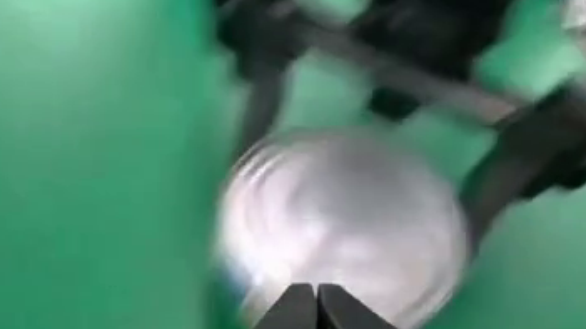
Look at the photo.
measured distance point x=531, y=60 to the tin at x=341, y=229: 31 cm
range to the tin at x=341, y=229: 19 cm
point x=531, y=60 camera range: 43 cm
distance from camera to point x=319, y=202: 19 cm
distance camera to point x=466, y=216: 21 cm
deeper of point x=202, y=142 and point x=89, y=264: point x=202, y=142
